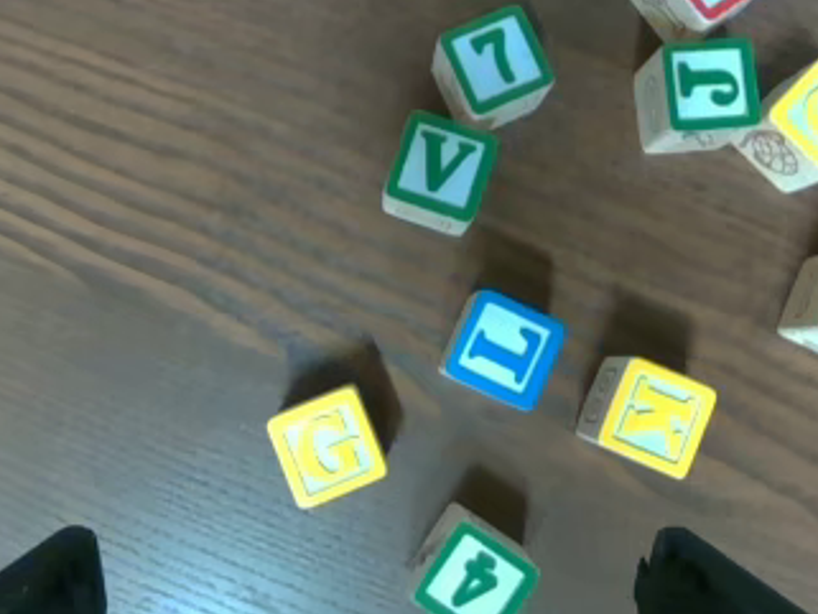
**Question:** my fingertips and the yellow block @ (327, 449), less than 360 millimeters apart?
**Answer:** Yes.

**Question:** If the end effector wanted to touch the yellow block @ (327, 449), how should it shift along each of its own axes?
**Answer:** 11 millimeters left; 88 millimeters down; 139 millimeters forward.

